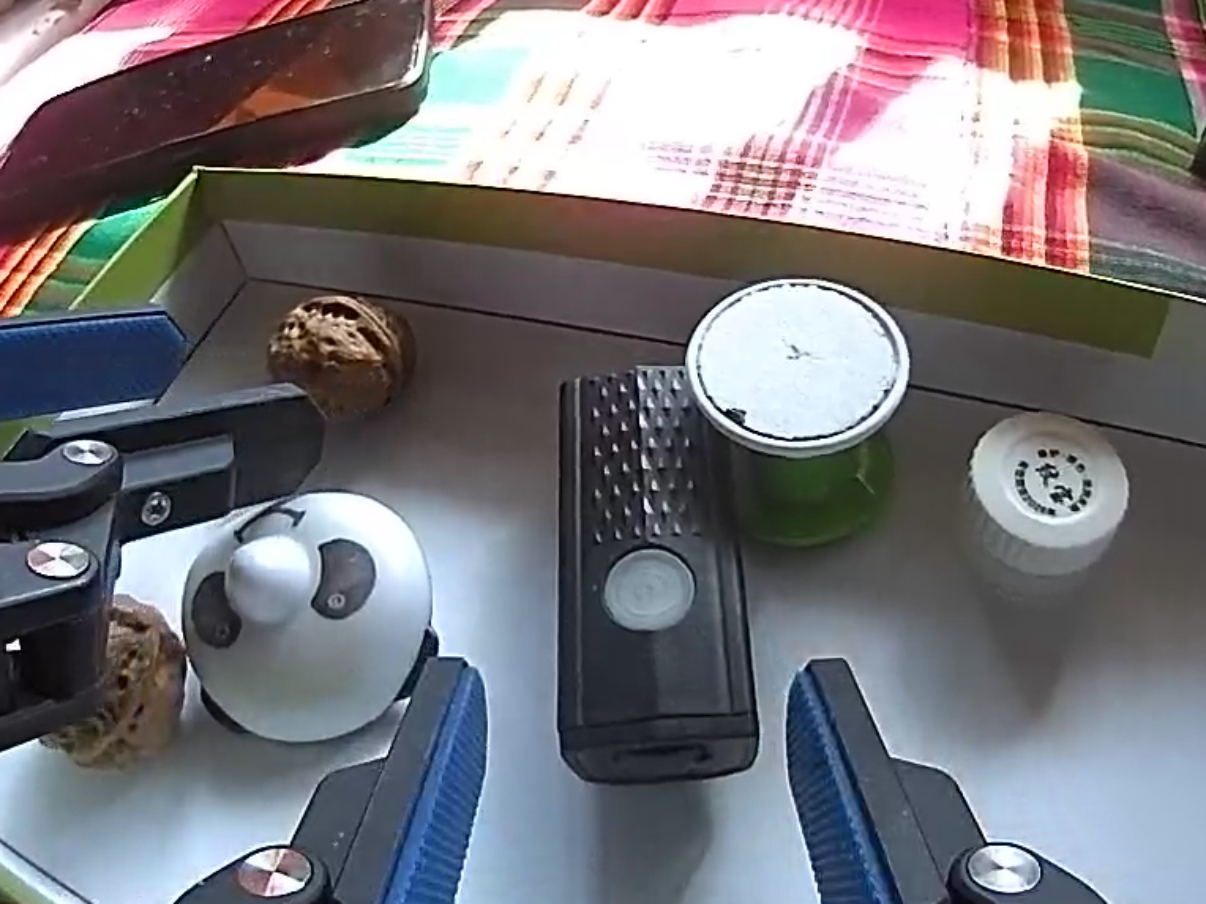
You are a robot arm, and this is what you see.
> Does the black remote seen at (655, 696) stay within the width that fits between gripper fingers opened to 1 cm?
No
> If the robot picked up the small white knob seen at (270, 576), would it need to carry it left or right to reach the black remote?
Right
